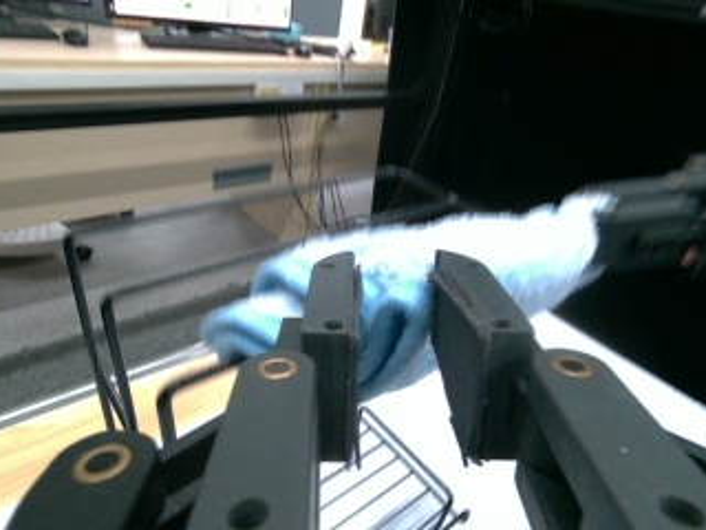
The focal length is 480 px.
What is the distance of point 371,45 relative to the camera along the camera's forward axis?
1.955m

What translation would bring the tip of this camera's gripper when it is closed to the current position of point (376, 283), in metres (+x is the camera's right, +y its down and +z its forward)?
(-0.003, -0.003, -0.013)

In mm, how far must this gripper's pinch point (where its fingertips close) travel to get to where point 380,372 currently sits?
20

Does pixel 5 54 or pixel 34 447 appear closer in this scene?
pixel 34 447

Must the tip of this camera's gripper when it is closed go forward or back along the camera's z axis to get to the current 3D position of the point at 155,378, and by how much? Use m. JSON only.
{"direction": "forward", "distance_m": 0.379}

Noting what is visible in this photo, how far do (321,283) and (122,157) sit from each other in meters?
1.372

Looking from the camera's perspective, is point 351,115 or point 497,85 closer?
point 497,85

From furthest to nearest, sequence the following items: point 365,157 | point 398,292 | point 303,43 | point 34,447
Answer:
point 365,157, point 303,43, point 34,447, point 398,292

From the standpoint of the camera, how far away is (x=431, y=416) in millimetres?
481

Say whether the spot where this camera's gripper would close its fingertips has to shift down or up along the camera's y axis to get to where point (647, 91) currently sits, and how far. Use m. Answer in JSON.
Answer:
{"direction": "up", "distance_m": 0.421}

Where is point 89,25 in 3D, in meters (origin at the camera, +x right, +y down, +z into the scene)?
(-0.811, -0.737, 1.439)

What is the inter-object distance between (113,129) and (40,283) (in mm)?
627

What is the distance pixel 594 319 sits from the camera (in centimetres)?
130.6

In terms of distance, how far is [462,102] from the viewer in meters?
1.471

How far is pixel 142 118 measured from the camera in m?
0.937

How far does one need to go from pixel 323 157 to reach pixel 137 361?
0.897 metres

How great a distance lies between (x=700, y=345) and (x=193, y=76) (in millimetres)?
1417

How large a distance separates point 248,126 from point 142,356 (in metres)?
0.750

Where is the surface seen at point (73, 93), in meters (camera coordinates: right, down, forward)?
(-0.652, -0.400, 1.095)

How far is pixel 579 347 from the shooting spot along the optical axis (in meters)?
0.616

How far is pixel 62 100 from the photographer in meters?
1.084

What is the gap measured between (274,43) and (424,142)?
62.0cm

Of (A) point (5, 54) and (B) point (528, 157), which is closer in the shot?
(A) point (5, 54)

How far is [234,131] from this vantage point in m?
1.460

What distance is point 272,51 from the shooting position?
1.504 m

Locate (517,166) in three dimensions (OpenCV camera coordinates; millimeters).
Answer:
(505, -302, 1476)

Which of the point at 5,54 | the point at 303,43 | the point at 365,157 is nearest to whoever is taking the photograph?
the point at 5,54
